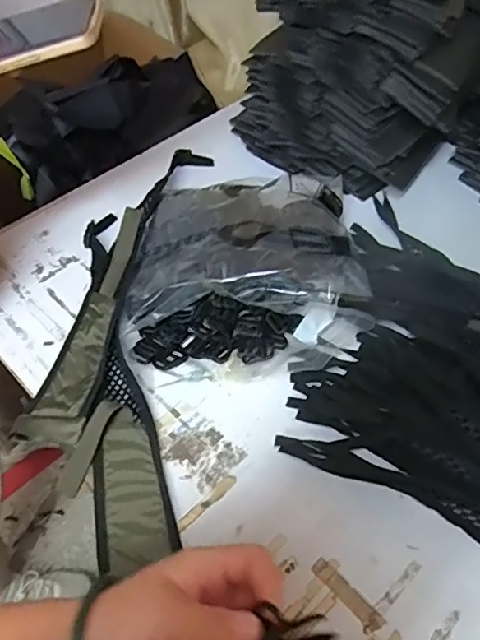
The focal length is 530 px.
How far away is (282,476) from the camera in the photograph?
0.499 metres

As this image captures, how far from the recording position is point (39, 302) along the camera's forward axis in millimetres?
634

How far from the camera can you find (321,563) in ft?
1.495

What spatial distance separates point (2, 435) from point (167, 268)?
2.283ft

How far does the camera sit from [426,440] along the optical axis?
489 millimetres

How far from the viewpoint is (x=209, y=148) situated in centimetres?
78.5

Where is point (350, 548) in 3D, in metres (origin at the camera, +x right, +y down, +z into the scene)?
(0.097, 0.200, 0.463)

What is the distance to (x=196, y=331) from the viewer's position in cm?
59.4

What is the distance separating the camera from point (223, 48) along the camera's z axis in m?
1.166

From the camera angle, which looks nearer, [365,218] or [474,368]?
[474,368]

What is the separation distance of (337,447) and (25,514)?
3.165ft

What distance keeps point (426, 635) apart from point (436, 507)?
9.9 centimetres

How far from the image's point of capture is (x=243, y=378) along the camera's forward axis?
1.818ft

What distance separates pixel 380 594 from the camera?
441 mm

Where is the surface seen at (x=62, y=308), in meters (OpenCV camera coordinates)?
(-0.209, -0.014, 0.628)

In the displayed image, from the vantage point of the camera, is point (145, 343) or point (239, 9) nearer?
point (145, 343)

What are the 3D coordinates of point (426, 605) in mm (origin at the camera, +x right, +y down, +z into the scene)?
(154, 235, 434)

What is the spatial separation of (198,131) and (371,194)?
28.3 cm

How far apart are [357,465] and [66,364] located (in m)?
0.314

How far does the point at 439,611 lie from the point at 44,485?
1.020m

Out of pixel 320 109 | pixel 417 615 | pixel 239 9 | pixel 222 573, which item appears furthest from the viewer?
pixel 239 9

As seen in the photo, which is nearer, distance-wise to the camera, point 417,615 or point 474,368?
point 417,615

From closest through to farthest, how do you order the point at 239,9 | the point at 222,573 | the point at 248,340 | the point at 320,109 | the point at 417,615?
1. the point at 222,573
2. the point at 417,615
3. the point at 248,340
4. the point at 320,109
5. the point at 239,9
